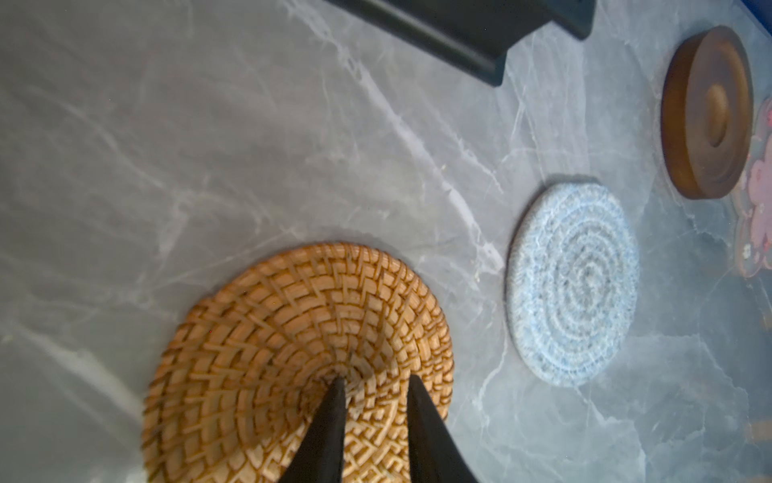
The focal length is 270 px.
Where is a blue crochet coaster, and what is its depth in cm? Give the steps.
Position in the image: (573, 284)
Edge pixels: (565, 386), (577, 181)
Size in pixels = √((577 − 565)² + (386 − 181)²) = 205 px
Physical size ≈ 10.3 cm
Distance from the camera = focal length × physical size ÷ size in pixels = 270 × 10.3 ÷ 205 = 13.6 cm
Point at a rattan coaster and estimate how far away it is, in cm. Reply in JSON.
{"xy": [271, 334], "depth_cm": 8.7}
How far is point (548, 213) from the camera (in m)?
0.134
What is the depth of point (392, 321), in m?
0.103
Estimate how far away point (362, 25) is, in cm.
9.8
